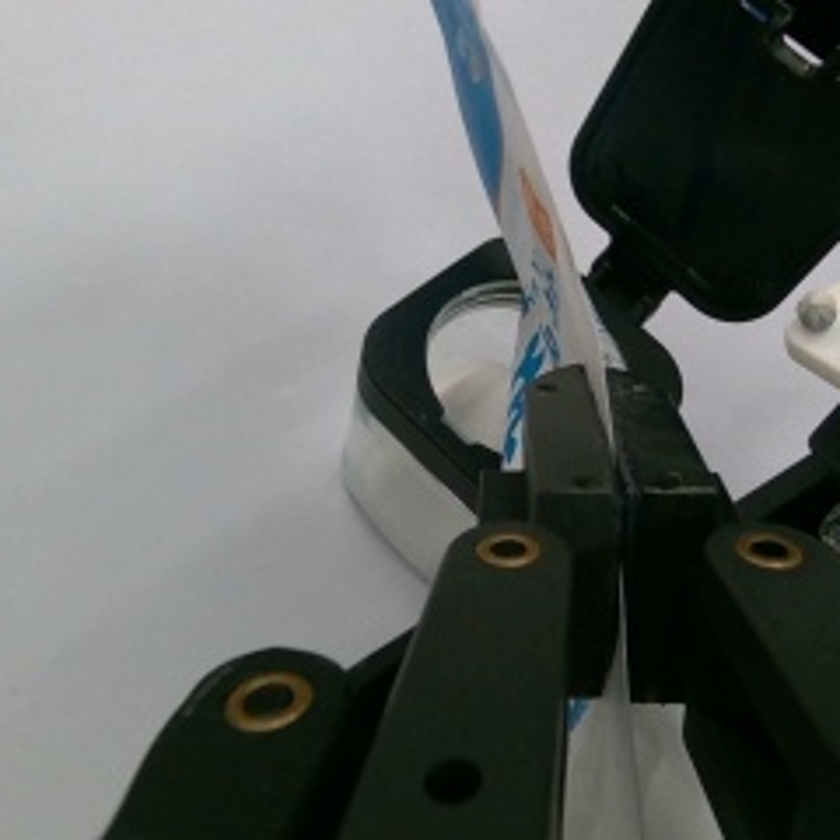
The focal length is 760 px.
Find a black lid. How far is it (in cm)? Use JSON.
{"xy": [740, 155], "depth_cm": 18.9}
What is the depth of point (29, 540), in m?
0.221
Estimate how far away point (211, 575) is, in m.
0.231
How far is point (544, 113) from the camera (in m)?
0.385
